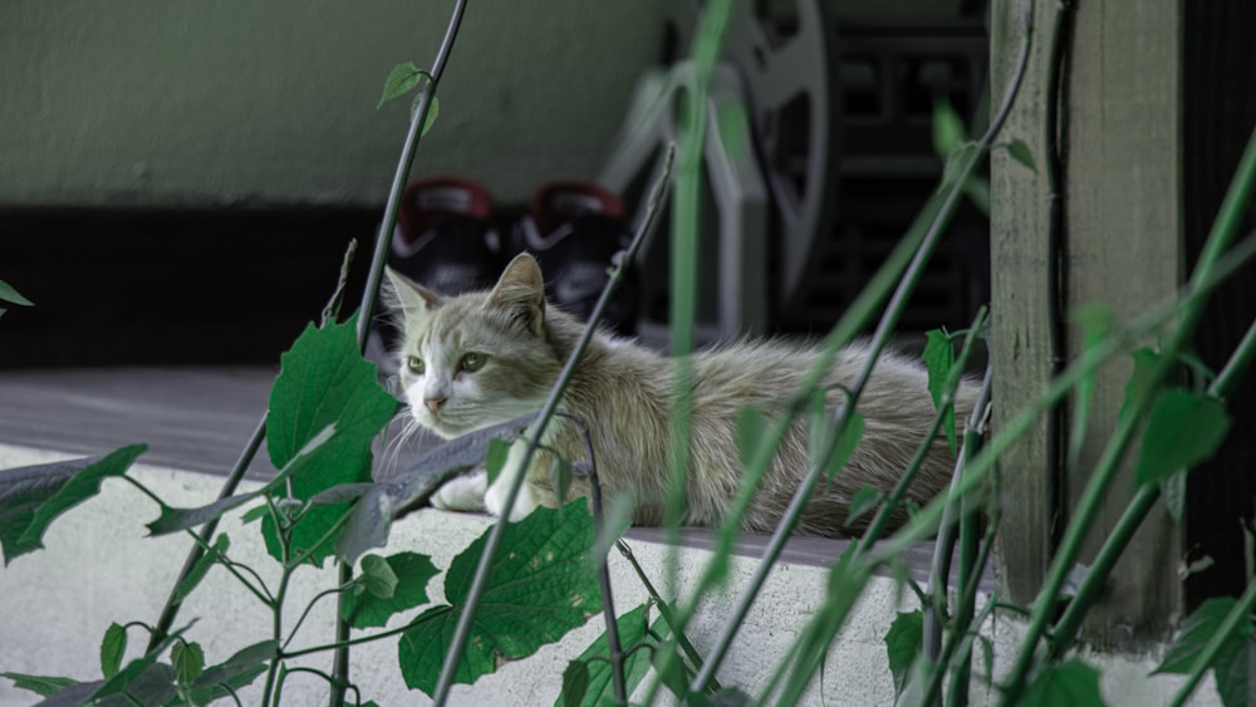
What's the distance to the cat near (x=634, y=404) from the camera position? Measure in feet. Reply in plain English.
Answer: The scene depth at the cat near (x=634, y=404) is 4.3 feet.
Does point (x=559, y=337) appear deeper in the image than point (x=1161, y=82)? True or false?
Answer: true
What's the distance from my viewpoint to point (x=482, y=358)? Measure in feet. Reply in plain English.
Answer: The camera's distance to point (x=482, y=358) comes out to 4.5 feet.
